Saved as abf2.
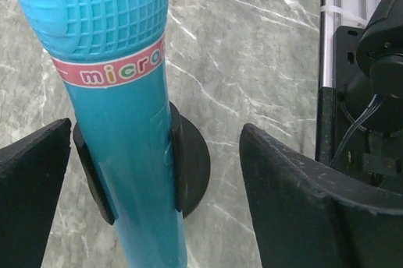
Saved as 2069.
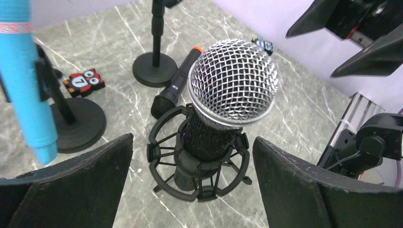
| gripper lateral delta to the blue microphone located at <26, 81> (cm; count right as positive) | -17.3 |
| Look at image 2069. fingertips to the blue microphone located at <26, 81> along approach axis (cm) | 7.6 |
